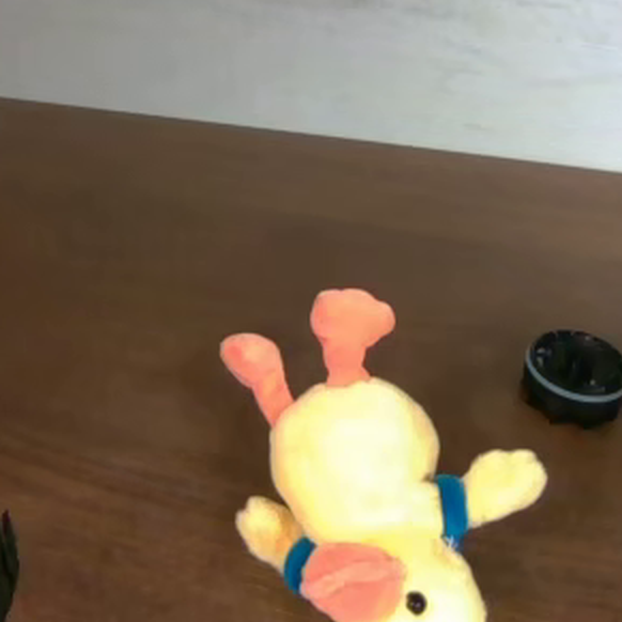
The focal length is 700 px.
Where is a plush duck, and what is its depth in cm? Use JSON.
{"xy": [366, 494], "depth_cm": 24.5}
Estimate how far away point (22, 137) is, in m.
0.62
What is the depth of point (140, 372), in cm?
36.8
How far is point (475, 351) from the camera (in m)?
0.39
